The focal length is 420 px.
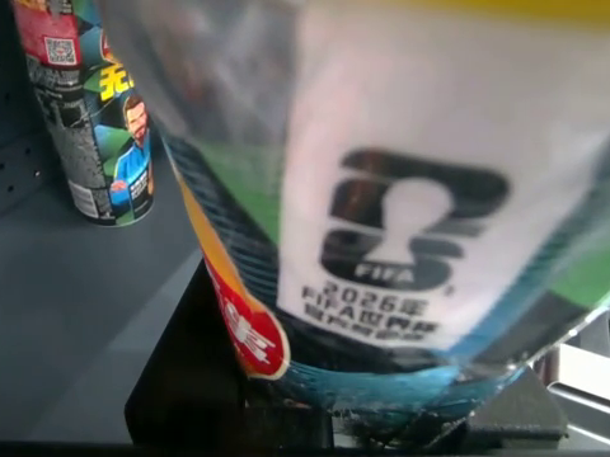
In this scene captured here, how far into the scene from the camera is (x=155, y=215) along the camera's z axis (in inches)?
15.08

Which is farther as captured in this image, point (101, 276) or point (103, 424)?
point (101, 276)

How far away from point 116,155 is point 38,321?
0.129 metres

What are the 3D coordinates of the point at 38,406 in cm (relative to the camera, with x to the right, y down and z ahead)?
(-16.2, 10.9, 25.0)

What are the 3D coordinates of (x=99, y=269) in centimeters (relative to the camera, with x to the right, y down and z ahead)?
(-16.2, 3.2, 32.8)

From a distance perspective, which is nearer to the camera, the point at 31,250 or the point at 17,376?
the point at 17,376

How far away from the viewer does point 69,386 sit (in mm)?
262

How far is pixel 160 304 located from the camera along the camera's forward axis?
1.045ft

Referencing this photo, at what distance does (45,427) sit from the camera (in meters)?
0.243

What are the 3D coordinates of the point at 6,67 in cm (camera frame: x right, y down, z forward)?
(-21.2, -11.5, 29.3)

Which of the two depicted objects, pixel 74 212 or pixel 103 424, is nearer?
pixel 103 424

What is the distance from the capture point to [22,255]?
0.319 m

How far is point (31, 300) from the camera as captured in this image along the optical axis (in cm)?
29.6

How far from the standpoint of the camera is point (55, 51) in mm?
238

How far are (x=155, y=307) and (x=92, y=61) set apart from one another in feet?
0.570

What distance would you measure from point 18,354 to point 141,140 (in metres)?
0.171

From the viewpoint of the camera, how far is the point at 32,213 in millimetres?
348

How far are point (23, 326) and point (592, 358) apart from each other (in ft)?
1.682

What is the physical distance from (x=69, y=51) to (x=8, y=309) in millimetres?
181

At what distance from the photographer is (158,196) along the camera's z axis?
0.400 metres

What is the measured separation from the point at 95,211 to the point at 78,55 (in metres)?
0.131
